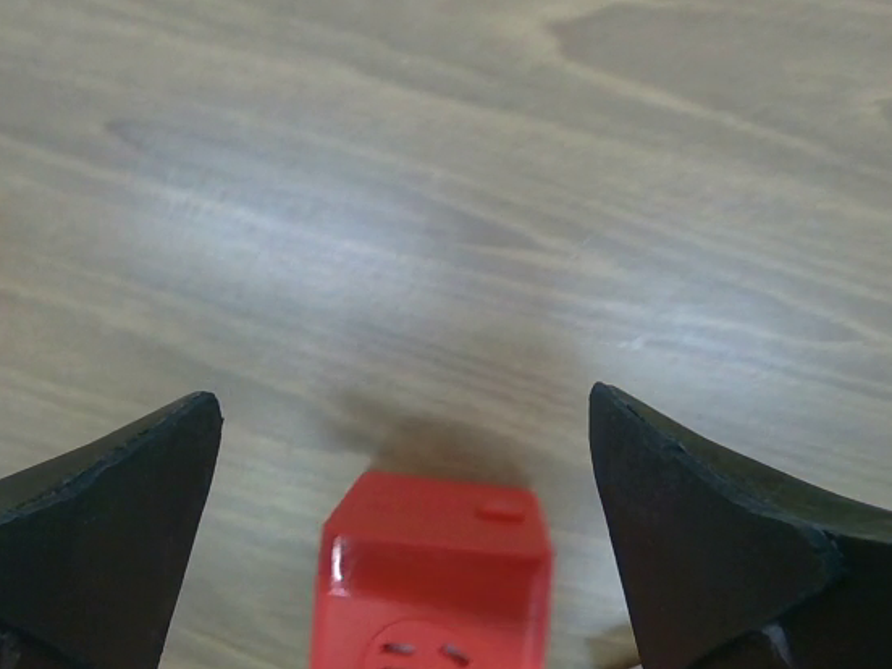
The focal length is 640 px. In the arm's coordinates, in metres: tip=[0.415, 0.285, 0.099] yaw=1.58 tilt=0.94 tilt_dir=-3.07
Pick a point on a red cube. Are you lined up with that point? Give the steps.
Red cube: pixel (433, 568)
Where the gripper would land if lowered vertically: (427, 391)
Error right in the picture ≈ 0.007 m
Error up in the picture ≈ -0.037 m
Picture right, in the arm's axes = (cos(yaw), sin(yaw)) = (cos(1.58), sin(1.58)) = (-0.009, 1.000)
Picture up, in the arm's axes = (-sin(yaw), cos(yaw)) = (-1.000, -0.009)
Move = error right × picture right + error up × picture up = 0.007 × (-0.009, 1.000) + (-0.037) × (-1.000, -0.009) = (0.037, 0.007) m
Goal = tip + move = (0.415, 0.285) + (0.037, 0.007) = (0.452, 0.292) m
Distance to move = √(0.037² + 0.007²) = 0.038 m
Lined up (within 0.02 m)? 0.038 ≥ 0.02, so no
